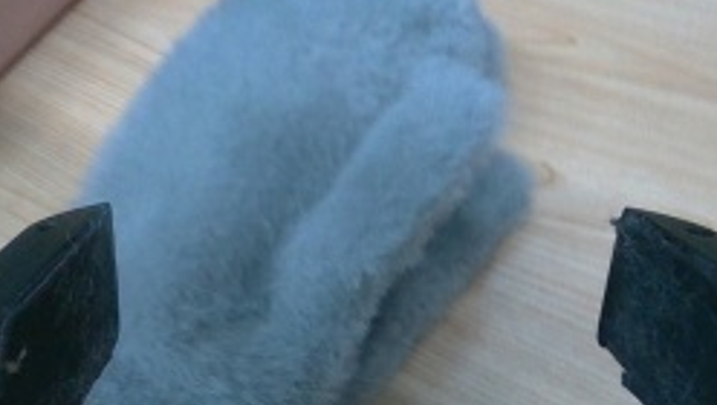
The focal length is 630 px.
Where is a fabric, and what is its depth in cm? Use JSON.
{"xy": [305, 177], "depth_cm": 16.1}
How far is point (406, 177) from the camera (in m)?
0.151
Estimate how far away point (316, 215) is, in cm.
15.6
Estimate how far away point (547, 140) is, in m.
0.220
